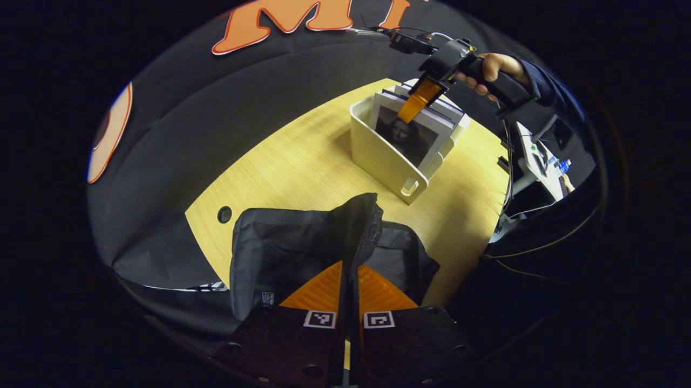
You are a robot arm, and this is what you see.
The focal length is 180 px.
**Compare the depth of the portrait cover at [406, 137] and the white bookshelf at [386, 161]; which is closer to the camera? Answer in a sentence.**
When the portrait cover at [406, 137] and the white bookshelf at [386, 161] are compared by distance to the camera, the closer is the portrait cover.

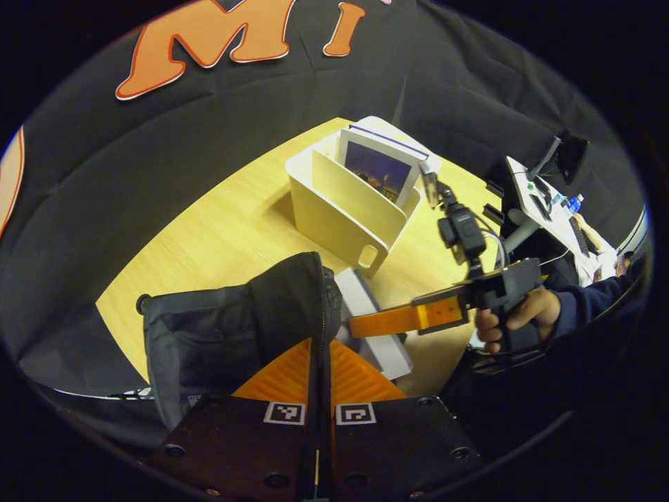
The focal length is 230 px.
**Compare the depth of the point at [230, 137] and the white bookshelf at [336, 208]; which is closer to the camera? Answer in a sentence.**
When the point at [230, 137] and the white bookshelf at [336, 208] are compared by distance to the camera, the closer is the white bookshelf at [336, 208].

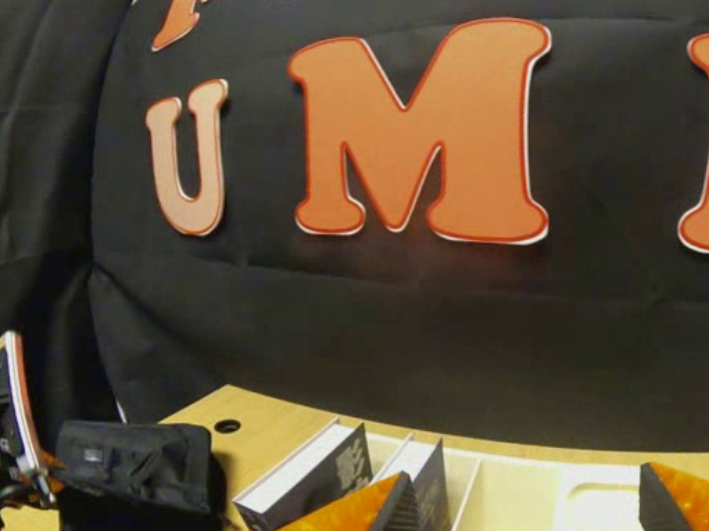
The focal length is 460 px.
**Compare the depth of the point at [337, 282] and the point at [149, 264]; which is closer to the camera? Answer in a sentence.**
When the point at [337, 282] and the point at [149, 264] are compared by distance to the camera, the closer is the point at [337, 282].

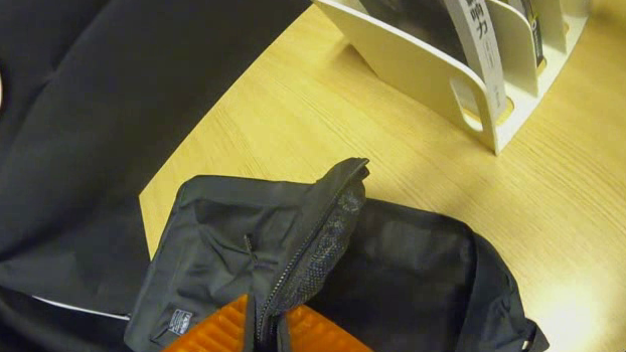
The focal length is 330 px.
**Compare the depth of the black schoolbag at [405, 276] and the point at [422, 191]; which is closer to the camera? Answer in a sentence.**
When the black schoolbag at [405, 276] and the point at [422, 191] are compared by distance to the camera, the closer is the black schoolbag at [405, 276].

